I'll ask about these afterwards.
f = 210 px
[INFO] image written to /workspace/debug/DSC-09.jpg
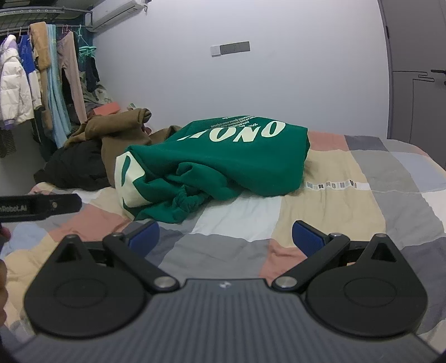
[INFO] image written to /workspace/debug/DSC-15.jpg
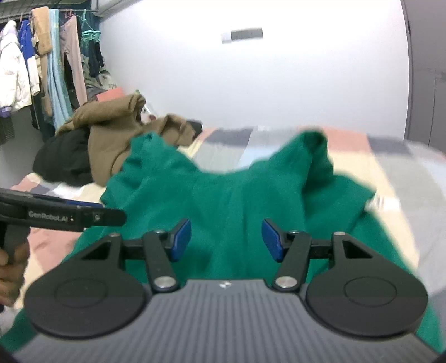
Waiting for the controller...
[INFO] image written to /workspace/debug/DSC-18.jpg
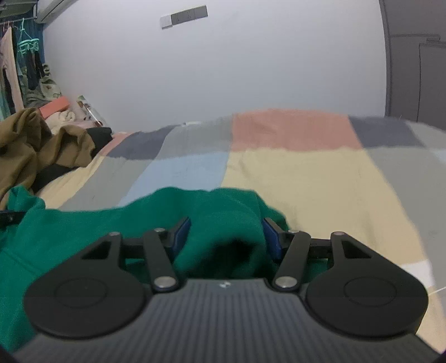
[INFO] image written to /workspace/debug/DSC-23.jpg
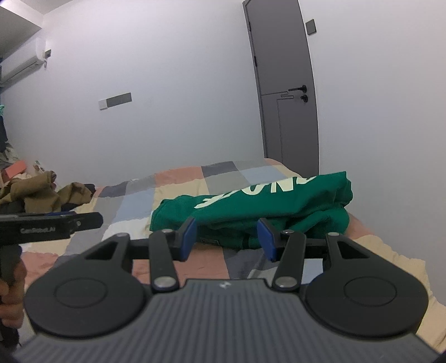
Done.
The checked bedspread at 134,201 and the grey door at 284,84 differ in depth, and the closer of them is the checked bedspread.
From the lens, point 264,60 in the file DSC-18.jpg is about 123 centimeters away.
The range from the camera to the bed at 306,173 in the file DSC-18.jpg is 27 centimeters.
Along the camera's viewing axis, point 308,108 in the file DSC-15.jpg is 153 centimeters out.
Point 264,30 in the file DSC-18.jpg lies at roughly 112 centimeters from the camera.
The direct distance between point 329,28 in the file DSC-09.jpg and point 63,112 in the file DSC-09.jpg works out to 233 centimeters.
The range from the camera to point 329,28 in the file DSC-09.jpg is 125 centimeters.
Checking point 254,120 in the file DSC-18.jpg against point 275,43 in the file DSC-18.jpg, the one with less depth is point 254,120 in the file DSC-18.jpg.
